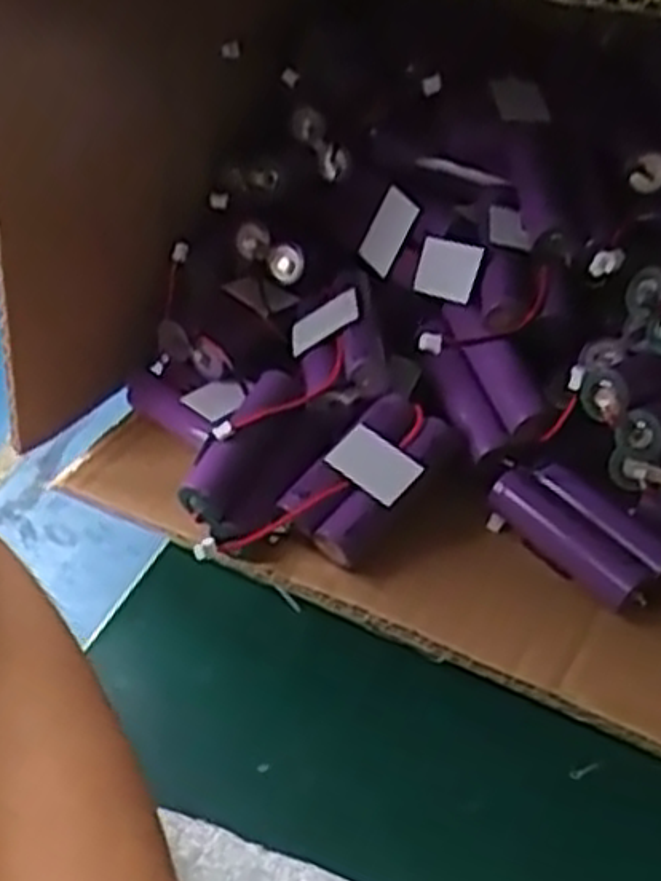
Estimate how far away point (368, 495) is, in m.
0.38
